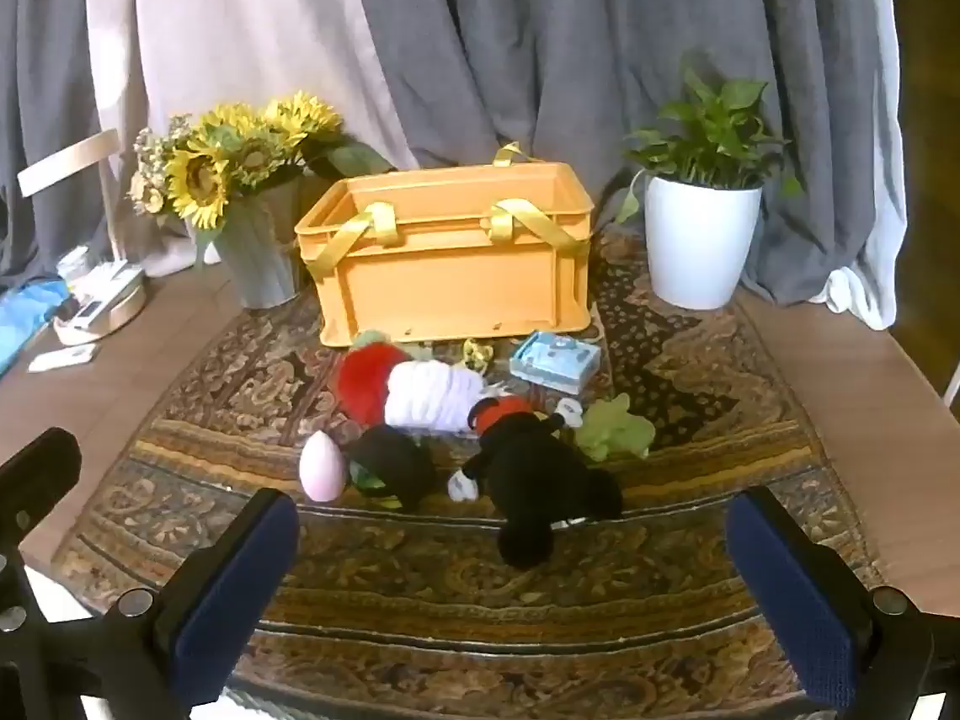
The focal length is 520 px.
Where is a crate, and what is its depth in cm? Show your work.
Pixel: (450, 264)
Endpoints: (305, 262), (591, 236)
Span in pixels = √((591 - 305)² + (262 - 236)²) = 287 px
True span ≈ 28.5 cm
Distance = focal length × true span / span in pixels = 520 × 28.5 / 287 = 51.6 cm
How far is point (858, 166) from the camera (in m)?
0.482
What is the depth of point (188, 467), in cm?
40.3
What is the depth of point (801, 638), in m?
0.068
